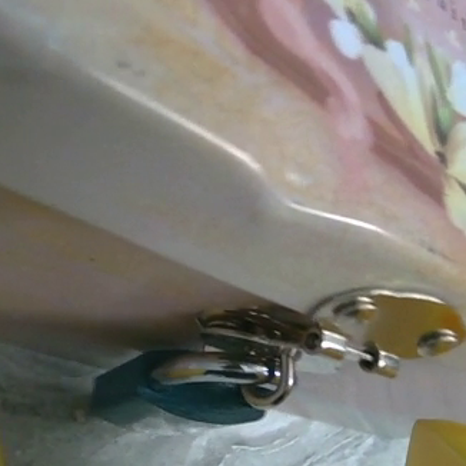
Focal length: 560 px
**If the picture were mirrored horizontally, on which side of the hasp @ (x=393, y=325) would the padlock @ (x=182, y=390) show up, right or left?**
right

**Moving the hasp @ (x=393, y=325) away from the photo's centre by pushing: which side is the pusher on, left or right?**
left

